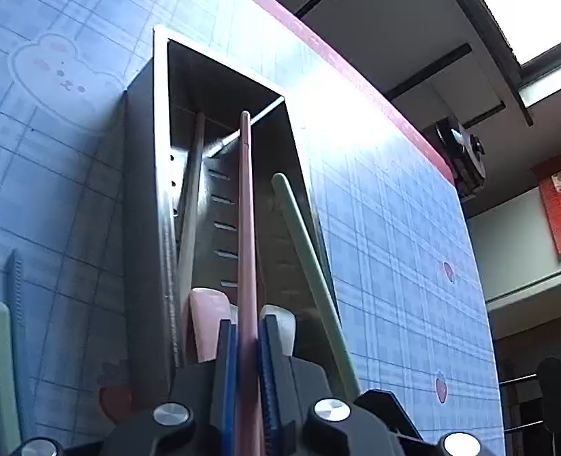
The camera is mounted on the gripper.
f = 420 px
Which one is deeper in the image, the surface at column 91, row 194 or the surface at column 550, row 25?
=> the surface at column 550, row 25
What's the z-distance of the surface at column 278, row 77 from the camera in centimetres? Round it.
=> around 34cm
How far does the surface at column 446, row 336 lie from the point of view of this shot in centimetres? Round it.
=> around 39cm
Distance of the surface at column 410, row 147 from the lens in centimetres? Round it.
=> around 54cm
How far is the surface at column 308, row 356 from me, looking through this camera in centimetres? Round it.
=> around 19cm
